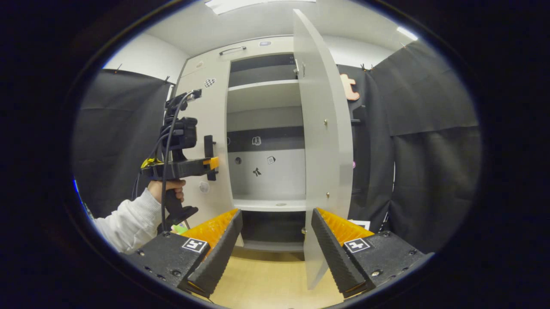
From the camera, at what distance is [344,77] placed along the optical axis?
2.665 feet

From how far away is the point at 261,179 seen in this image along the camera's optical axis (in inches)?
28.11

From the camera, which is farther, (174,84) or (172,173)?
(174,84)

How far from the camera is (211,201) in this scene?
42.2 cm

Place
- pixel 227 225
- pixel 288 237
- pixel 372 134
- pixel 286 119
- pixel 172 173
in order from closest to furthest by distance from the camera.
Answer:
pixel 227 225
pixel 172 173
pixel 288 237
pixel 286 119
pixel 372 134

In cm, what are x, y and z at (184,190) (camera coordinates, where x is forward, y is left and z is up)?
(42.6, 34.5, -14.2)

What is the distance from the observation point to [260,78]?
55.8 cm

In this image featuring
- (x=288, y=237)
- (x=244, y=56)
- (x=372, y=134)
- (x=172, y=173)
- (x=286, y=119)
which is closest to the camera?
(x=172, y=173)

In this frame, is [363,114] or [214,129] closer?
[363,114]

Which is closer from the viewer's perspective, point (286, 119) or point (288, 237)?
point (288, 237)

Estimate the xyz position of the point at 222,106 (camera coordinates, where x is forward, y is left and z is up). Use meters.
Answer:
(0.383, 0.169, 0.183)

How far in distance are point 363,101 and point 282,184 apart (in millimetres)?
912

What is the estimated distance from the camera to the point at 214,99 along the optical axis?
38.4 cm

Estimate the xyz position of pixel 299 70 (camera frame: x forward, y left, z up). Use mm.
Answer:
(309, -65, 279)

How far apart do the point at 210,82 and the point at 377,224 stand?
163.3 centimetres

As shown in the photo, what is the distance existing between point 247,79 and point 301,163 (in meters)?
0.547

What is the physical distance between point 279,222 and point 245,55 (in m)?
0.842

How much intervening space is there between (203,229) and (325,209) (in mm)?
148

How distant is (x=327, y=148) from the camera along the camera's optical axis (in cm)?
15.4

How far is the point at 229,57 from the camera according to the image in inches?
14.61

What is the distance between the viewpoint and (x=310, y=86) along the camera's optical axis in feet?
0.662

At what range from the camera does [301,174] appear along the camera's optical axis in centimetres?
68.3

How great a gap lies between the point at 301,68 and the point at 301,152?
46.8 centimetres
